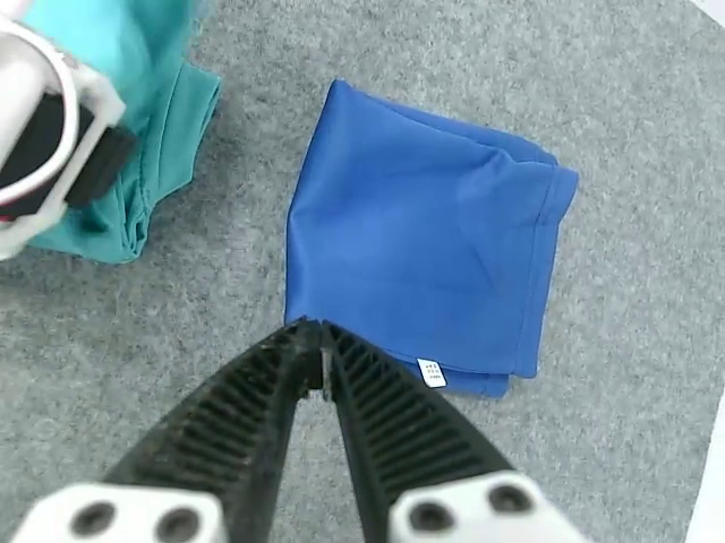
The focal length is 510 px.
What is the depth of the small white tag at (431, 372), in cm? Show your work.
Actual size: about 1.7 cm
Opposite edges: (426, 360), (437, 387)
Apparent size = sqrt((437 - 426)^2 + (387 - 360)^2) = 29 px
Distance = focal length * actual size / apparent size = 510 * 1.7 / 29 = 29.9 cm
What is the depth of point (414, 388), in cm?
10.6
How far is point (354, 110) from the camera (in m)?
0.291
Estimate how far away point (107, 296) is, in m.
0.263
